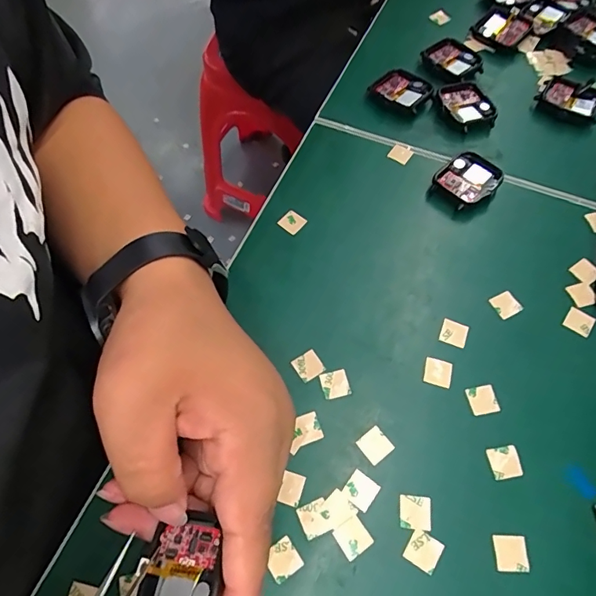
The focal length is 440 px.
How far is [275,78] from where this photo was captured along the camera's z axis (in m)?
0.672

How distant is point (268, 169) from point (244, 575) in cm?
123.1

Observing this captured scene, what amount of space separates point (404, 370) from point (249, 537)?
133 mm

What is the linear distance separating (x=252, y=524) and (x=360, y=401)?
10.2cm

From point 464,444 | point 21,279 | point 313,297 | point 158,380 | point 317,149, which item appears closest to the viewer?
point 158,380

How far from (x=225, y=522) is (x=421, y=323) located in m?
0.163

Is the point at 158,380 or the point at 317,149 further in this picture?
the point at 317,149

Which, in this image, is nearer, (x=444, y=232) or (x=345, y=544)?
(x=345, y=544)

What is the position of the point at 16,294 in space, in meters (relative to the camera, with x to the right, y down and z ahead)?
(-0.128, -0.001, 0.202)

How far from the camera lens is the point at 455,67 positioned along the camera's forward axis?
364 millimetres

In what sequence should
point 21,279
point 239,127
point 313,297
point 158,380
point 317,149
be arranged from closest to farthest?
1. point 158,380
2. point 21,279
3. point 313,297
4. point 317,149
5. point 239,127

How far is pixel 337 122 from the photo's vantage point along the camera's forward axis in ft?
1.146

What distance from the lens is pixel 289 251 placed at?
30.3cm

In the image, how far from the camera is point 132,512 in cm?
19.5

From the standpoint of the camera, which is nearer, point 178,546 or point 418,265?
point 178,546

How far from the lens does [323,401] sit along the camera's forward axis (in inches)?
9.93

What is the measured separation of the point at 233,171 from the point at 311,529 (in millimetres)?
1240

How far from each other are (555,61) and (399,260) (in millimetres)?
247

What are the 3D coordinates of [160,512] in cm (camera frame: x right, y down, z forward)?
(-5.7, 8.9, 18.3)

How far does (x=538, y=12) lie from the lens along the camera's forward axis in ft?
1.303

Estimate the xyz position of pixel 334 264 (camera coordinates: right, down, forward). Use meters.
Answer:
(0.025, -0.022, 0.300)

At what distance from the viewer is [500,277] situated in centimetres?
28.6

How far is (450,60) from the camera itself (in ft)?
1.202
